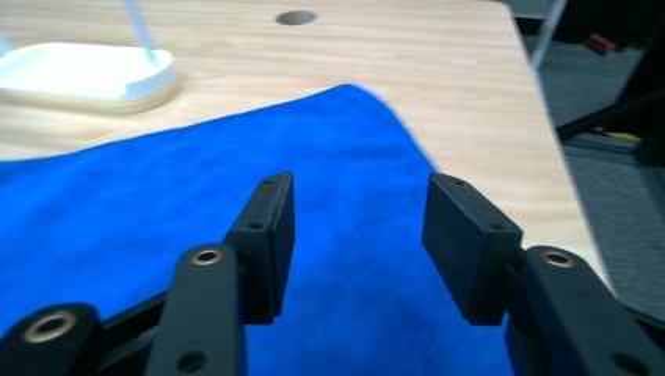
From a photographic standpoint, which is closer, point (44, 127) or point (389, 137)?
point (389, 137)

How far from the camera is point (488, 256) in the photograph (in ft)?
0.249

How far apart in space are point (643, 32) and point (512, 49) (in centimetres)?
196.9

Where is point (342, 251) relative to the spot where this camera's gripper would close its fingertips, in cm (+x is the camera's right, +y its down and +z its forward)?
(-0.3, 2.7, 6.6)

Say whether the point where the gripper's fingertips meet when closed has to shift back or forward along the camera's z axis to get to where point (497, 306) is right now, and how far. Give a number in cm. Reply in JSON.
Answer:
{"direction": "back", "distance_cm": 3.2}

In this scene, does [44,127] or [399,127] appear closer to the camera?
[399,127]

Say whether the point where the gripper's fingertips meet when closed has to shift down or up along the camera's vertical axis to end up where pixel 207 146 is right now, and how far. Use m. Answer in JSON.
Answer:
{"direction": "up", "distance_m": 0.036}

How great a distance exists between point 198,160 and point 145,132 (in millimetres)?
65

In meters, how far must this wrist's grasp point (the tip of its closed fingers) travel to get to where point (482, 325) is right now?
0.049

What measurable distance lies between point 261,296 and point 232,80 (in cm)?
27.6

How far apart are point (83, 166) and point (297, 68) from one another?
194 millimetres

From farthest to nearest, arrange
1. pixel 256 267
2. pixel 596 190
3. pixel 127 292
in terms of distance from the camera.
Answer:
pixel 596 190
pixel 127 292
pixel 256 267

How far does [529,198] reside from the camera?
201 millimetres

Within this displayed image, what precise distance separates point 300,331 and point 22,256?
16.1 centimetres

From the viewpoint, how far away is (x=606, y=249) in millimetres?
884

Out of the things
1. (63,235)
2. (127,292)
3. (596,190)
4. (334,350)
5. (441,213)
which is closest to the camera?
(441,213)

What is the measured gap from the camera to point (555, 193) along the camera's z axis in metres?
0.203

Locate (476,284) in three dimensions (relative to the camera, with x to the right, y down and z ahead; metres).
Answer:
(0.034, 0.023, 0.079)

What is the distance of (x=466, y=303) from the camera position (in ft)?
0.272

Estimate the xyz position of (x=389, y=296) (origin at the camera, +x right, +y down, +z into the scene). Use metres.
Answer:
(0.027, 0.051, 0.160)

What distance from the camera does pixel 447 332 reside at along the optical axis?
14.7 centimetres

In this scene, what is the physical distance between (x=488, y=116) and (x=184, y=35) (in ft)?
1.129

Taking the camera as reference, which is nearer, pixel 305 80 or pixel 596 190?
pixel 305 80

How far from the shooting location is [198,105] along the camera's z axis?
0.940 ft

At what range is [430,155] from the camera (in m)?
0.230

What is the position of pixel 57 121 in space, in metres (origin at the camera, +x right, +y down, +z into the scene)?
(-0.227, -0.055, 0.279)

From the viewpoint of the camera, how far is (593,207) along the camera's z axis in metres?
0.981
